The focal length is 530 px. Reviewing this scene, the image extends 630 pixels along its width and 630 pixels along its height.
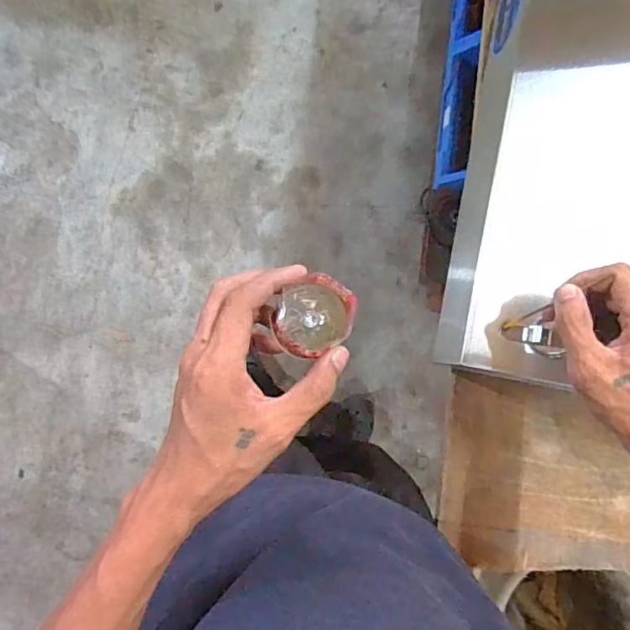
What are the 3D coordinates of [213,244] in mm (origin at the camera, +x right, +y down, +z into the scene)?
(-245, -170, 1289)

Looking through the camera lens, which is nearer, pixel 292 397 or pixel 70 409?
pixel 292 397

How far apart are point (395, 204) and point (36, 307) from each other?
0.89m

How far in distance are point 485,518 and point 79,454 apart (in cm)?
100.7

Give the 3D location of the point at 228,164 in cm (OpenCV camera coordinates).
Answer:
(-21.1, -36.6, 129.2)

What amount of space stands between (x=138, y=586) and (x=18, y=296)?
3.800ft

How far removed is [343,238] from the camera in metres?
1.29

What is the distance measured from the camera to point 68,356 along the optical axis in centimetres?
124.6

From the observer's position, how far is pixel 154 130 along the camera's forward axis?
50.84 inches

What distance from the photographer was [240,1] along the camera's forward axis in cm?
130.8

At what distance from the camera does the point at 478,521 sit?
0.55m

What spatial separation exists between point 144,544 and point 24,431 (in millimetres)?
1096

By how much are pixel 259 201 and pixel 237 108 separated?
233 mm

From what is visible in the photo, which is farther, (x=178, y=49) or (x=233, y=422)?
(x=178, y=49)

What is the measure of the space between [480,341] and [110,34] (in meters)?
1.26

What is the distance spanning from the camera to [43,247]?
4.155ft

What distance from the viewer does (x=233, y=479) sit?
31.3cm

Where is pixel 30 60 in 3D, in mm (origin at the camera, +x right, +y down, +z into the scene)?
(-688, -617, 1288)

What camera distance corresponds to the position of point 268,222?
4.237ft

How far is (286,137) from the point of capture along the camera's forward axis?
1.30m

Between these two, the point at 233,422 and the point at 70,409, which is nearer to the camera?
the point at 233,422
